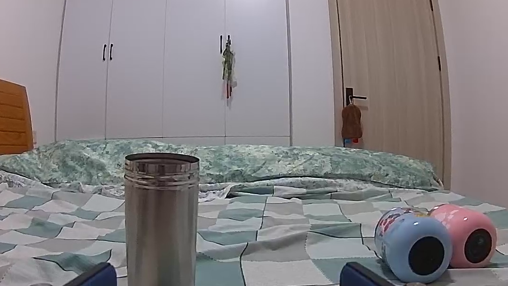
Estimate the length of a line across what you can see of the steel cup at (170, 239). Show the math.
Real size ≈ 5.9 cm
Edges: (125, 239), (196, 239)
Size in pixels = 196 - 125 = 71 px
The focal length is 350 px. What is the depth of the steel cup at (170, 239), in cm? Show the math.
Depth = focal length × real size / size in pixels = 350 × 5.9 / 71 = 29.1 cm
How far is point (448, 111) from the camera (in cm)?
221.6
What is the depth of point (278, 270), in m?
0.42
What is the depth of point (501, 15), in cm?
147.4
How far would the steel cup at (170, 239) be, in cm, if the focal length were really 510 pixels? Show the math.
Depth = focal length × real size / size in pixels = 510 × 5.9 / 71 = 42.4 cm
